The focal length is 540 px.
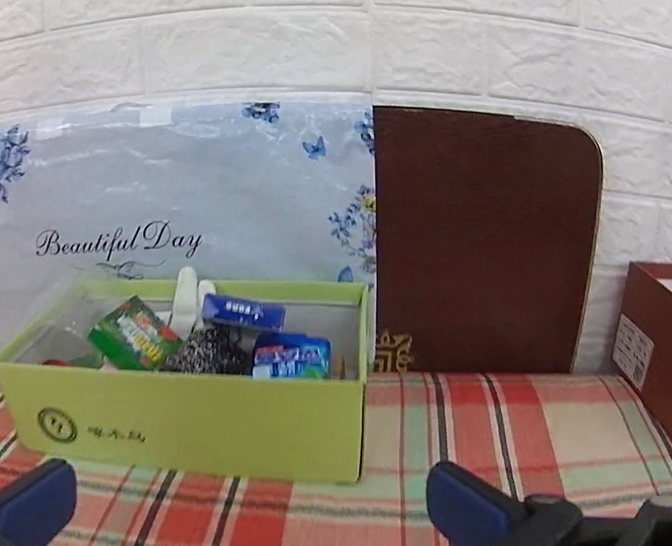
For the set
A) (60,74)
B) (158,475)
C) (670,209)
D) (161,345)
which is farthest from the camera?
(670,209)

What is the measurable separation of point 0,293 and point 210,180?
0.867ft

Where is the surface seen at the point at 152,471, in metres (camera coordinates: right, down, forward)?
(-0.134, 0.147, 0.372)

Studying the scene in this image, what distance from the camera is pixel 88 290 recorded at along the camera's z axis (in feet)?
1.626

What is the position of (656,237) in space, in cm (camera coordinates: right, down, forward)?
(33.4, -4.4, 49.9)

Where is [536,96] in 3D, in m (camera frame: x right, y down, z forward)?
(0.185, -0.161, 0.458)

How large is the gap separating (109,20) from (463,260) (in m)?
0.388

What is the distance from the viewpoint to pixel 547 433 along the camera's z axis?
0.416 meters

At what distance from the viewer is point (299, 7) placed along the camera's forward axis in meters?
0.437

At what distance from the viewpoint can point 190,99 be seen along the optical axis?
464 millimetres

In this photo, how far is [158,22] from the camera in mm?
438

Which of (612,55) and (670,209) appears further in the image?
(670,209)

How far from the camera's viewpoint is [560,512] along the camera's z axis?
0.083 metres

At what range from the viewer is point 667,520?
0.075 meters

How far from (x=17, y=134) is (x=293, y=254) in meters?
0.289

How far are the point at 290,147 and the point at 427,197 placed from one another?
12.4 cm

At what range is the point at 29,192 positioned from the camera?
1.524ft

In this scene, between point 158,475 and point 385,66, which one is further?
point 385,66

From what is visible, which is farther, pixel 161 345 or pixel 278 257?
pixel 278 257

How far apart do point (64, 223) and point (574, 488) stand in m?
0.496

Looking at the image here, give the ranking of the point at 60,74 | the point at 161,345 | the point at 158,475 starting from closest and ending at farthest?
the point at 158,475 → the point at 161,345 → the point at 60,74

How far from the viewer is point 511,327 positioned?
19.92 inches

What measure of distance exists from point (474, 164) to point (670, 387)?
0.257 meters
